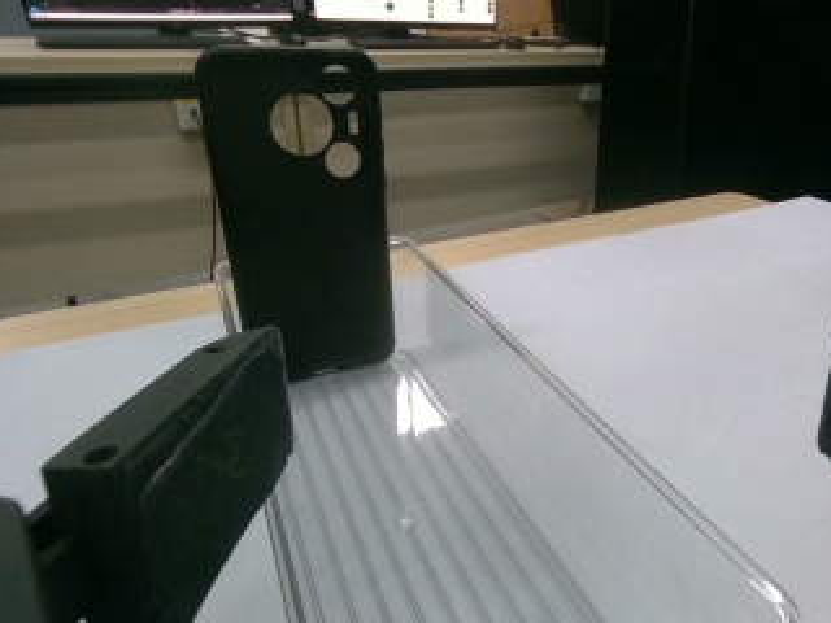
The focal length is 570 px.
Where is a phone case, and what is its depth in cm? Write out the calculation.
Position in the image: (299, 195)
Opposite edges: (283, 48), (325, 372)
Size in the image = sqrt((325 - 283)**2 + (372 - 48)**2) = 327 px
Real size ~ 16.6 cm
Distance = focal length * real size / size in the image = 570 * 16.6 / 327 = 28.9 cm
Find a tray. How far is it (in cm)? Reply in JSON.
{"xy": [468, 494], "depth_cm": 24.7}
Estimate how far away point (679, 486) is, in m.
0.255
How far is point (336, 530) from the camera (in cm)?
22.9
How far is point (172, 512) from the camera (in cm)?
6.2
